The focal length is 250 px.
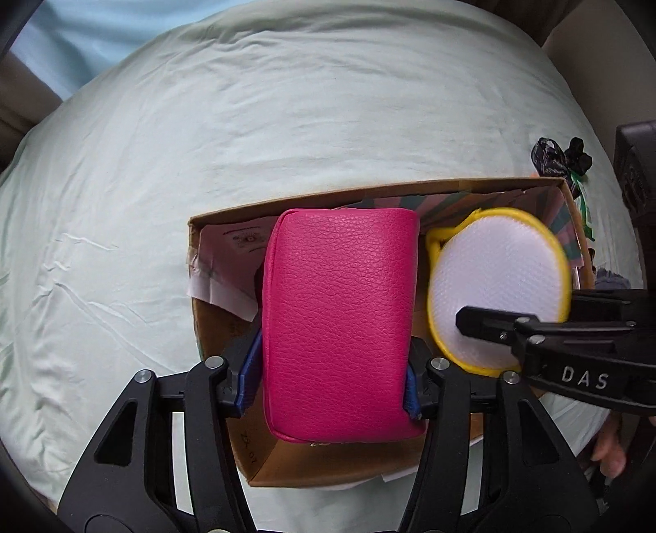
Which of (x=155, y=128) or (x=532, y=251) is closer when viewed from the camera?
(x=532, y=251)

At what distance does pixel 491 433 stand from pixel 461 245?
0.12 meters

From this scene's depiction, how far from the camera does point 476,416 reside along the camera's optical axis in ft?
0.41

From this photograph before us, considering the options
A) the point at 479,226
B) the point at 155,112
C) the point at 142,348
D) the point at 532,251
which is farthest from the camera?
the point at 155,112

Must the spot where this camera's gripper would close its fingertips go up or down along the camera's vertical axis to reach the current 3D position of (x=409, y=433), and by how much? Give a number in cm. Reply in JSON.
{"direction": "down", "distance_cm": 3.2}

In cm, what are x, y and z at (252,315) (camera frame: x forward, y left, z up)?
(18.3, 5.8, -4.9)

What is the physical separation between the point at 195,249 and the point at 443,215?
0.576 ft

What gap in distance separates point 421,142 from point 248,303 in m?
0.25

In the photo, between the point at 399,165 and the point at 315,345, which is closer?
the point at 315,345

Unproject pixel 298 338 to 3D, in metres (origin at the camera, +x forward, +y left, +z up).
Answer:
(0.082, 0.010, -0.029)

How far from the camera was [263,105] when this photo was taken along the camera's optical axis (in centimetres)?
26.6

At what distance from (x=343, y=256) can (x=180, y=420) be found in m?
0.26

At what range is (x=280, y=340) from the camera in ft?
0.27

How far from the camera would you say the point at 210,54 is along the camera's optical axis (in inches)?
11.44

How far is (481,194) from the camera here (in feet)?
0.51

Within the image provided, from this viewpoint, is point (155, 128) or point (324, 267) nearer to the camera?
point (324, 267)

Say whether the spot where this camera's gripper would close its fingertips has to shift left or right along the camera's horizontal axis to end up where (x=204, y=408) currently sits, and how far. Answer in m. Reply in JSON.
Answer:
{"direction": "left", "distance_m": 0.033}

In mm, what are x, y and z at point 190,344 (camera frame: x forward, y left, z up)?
(209, 134, -90)

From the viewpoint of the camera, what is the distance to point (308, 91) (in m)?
0.27

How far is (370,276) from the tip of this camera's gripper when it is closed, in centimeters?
5.5

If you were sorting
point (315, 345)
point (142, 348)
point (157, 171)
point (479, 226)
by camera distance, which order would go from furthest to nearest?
point (157, 171) → point (142, 348) → point (479, 226) → point (315, 345)

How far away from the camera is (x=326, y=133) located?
0.26m

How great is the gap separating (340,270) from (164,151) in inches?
11.82

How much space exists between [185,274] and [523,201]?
326 millimetres

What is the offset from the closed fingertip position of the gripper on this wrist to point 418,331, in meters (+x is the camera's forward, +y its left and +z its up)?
(0.074, -0.080, -0.035)

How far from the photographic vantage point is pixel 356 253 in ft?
0.29

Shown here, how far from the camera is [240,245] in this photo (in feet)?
0.57
